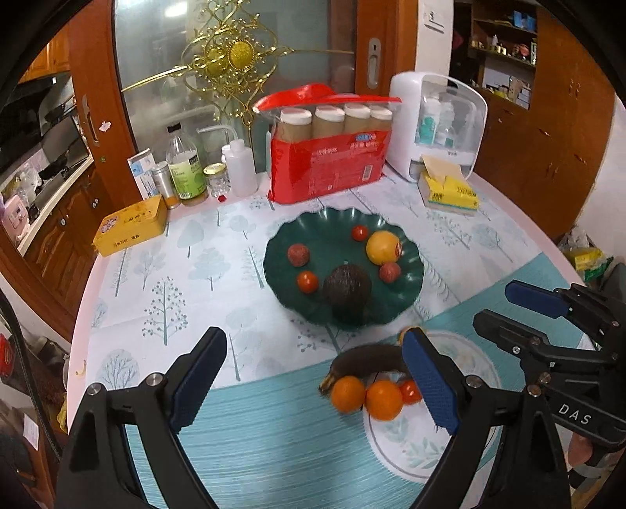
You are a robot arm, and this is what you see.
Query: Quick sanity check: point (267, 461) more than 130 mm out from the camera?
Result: yes
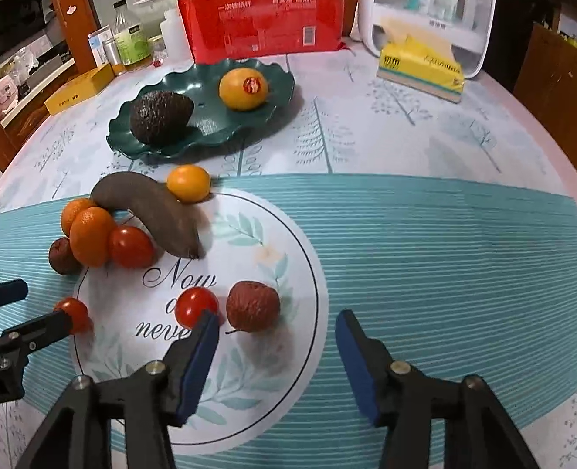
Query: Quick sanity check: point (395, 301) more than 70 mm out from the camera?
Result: yes
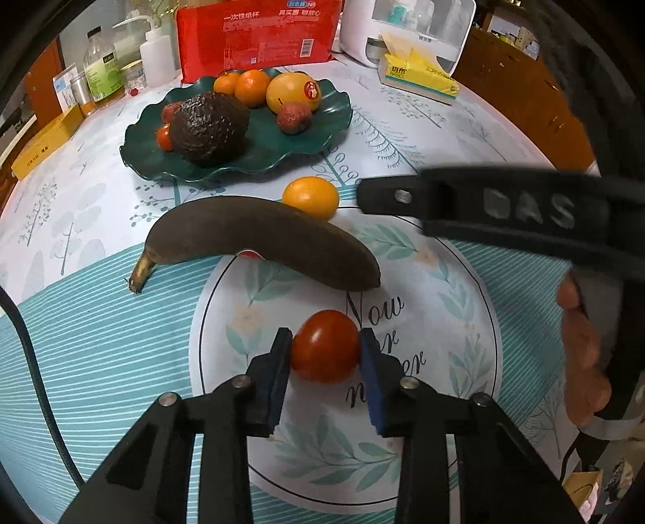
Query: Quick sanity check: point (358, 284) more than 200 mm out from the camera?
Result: no
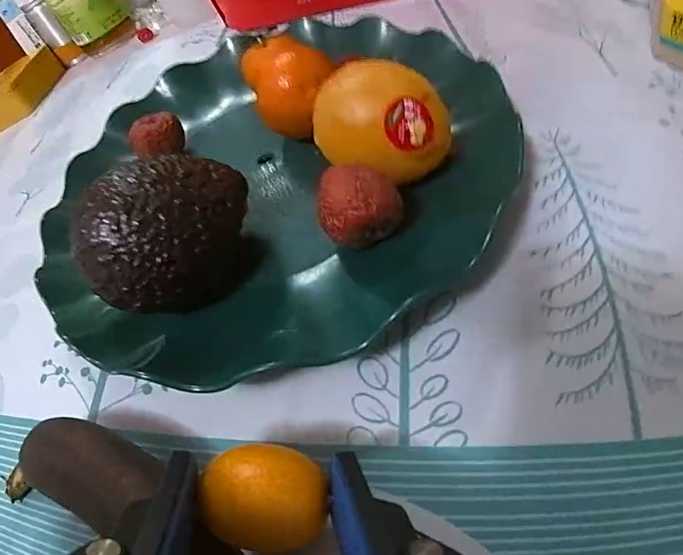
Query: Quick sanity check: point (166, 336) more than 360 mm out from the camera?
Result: no
